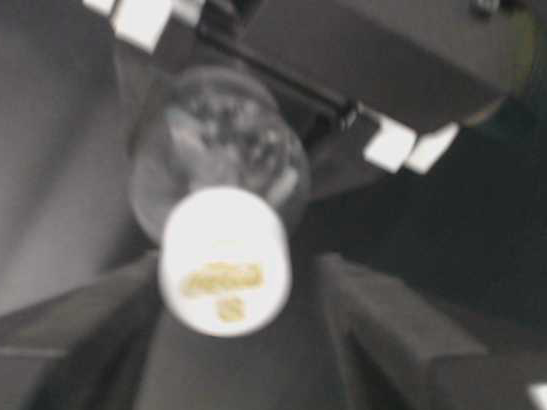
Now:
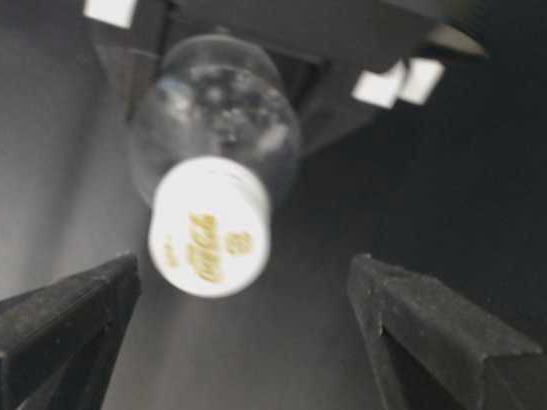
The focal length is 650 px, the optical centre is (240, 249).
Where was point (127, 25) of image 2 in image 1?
[151, 48]
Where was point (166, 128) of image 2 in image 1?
[179, 151]
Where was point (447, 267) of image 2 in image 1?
hidden
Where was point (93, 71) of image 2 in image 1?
[88, 80]
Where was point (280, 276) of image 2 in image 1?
hidden
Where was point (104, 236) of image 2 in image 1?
[67, 246]
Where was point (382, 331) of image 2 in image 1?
on the gripper
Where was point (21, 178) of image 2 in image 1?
out of view
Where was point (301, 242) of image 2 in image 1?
hidden
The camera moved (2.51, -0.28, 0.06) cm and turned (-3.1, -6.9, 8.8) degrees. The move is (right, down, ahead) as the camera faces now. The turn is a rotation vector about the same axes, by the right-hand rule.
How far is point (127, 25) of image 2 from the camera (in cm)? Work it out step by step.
Match in image 1: (151, 48)
Lens distortion: small
Corrected for the turn = (151, 48) rotated by (3.1, 6.9, -8.8) degrees = (196, 22)
Disparity in x = 196 - 127 = 69 px
Pixels from centre = 196 - 240 = -44 px
Depth = (focal length · move right - pixels from centre · move ahead) / disparity = (650 · 2.51 - (-44) · 0.06) / 69 = (1631.5 - (-2.64)) / 69 = 1634.14 / 69 = 23.7 cm
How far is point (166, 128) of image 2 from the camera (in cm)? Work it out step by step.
Match in image 1: (179, 151)
Lens distortion: small
Corrected for the turn = (179, 151) rotated by (3.1, 6.9, -8.8) degrees = (240, 120)
Disparity in x = 240 - 166 = 74 px
Pixels from centre = 240 - 240 = 0 px
Depth = (focal length · move right - pixels from centre · move ahead) / disparity = (650 · 2.51 - 0 · 0.06) / 74 = (1631.5 - 0) / 74 = 1631.5 / 74 = 22.0 cm
